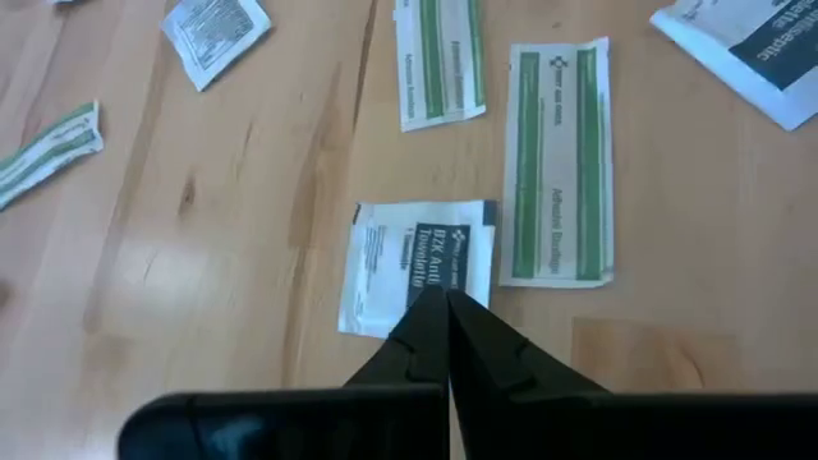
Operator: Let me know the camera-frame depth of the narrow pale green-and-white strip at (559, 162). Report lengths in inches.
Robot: Roughly 5.5 in from the viewpoint.
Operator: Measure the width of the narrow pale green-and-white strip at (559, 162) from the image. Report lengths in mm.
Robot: Something like 35 mm.
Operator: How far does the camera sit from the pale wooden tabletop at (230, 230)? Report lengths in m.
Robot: I'd estimate 0.180 m.
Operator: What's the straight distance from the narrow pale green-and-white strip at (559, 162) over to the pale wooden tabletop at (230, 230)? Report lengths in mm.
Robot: 137 mm
